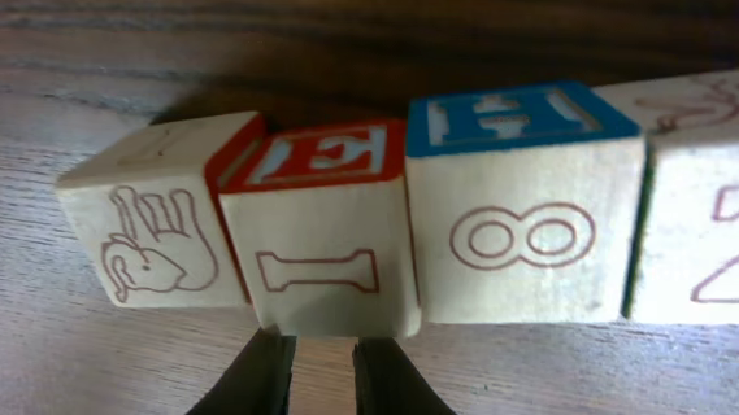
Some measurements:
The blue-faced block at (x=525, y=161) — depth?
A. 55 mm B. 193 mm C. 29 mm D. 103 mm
A.
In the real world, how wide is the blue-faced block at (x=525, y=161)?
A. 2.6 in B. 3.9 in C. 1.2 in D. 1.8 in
C.
